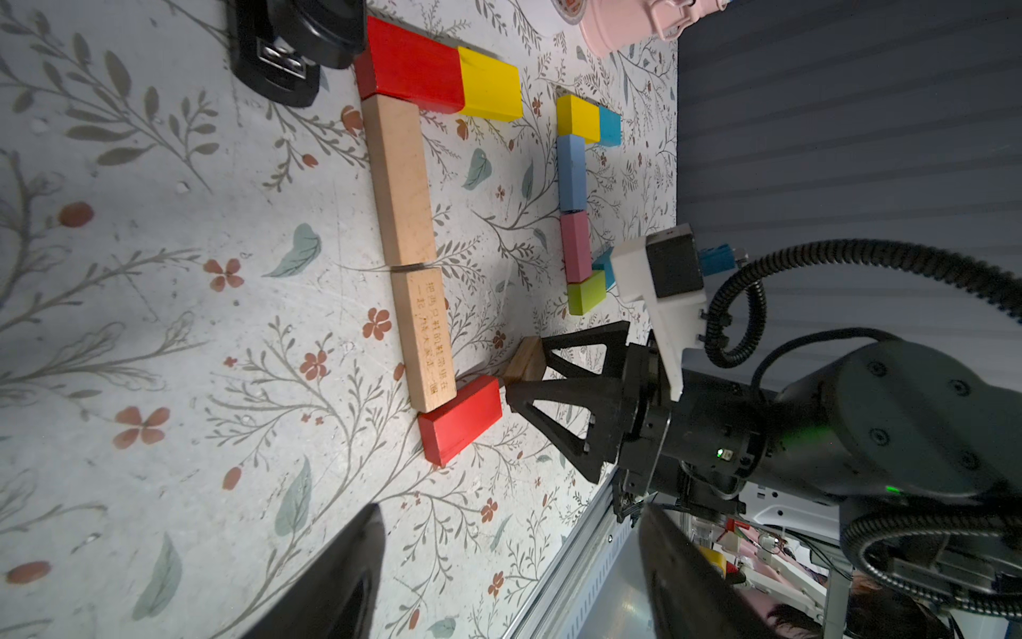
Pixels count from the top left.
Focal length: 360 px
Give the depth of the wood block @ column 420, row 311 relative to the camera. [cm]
19.4
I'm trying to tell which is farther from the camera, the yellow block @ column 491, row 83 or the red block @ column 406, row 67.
yellow block
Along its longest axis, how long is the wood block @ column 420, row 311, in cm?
7.4
